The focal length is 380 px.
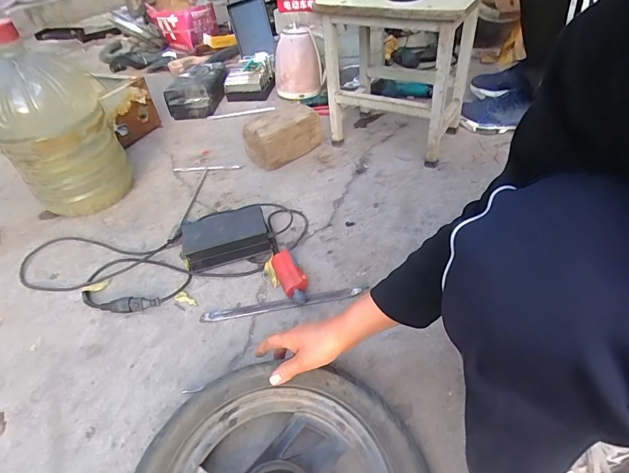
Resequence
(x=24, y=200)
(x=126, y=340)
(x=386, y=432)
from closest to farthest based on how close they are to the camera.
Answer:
(x=386, y=432) < (x=126, y=340) < (x=24, y=200)

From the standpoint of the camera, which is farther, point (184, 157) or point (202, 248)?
point (184, 157)

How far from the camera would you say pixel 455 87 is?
96.1 centimetres

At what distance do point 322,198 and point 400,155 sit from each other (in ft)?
0.868

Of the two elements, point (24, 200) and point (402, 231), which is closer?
point (402, 231)

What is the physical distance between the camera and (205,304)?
0.701m

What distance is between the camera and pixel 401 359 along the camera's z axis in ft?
1.981

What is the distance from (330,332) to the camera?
0.491 m

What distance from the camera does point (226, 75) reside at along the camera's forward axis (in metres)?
1.302

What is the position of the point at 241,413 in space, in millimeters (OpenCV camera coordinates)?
(-97, 237, 512)

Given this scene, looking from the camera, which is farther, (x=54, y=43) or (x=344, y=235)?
(x=54, y=43)

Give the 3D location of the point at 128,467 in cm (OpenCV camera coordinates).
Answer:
(-25.3, 31.3, 52.2)

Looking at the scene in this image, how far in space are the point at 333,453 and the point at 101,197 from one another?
2.482 ft

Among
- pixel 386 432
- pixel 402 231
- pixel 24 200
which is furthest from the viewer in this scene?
pixel 24 200

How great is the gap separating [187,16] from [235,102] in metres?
0.623

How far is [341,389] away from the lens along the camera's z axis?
1.675 ft

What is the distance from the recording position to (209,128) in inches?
46.44

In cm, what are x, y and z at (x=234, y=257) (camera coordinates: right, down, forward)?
(-15.7, 4.1, 75.3)

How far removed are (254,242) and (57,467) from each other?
17.41 inches

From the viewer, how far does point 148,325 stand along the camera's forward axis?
2.222 ft

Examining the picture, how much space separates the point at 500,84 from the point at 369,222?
2.014 feet

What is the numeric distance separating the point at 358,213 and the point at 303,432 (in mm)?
480

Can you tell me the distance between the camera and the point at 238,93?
50.28 inches
